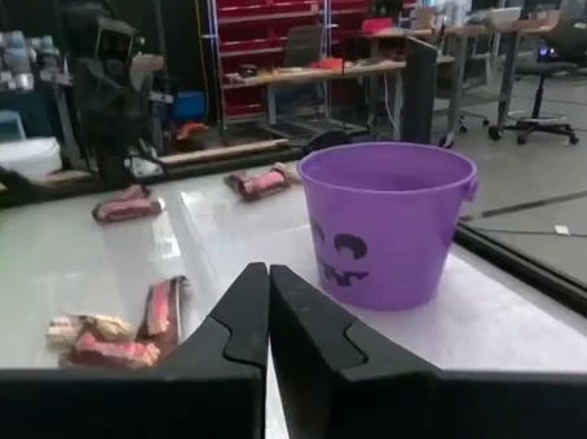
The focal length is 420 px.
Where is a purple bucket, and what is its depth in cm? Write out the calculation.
Position in the image: (405, 205)
Endpoints: (310, 226), (455, 226)
Size in the image = 455 − 310 = 145 px
True size ≈ 11.4 cm
Distance from the camera = focal length × true size / size in the image = 420 × 11.4 / 145 = 33.0 cm
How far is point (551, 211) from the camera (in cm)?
231.5
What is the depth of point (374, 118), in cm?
349.9
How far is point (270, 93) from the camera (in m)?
3.28
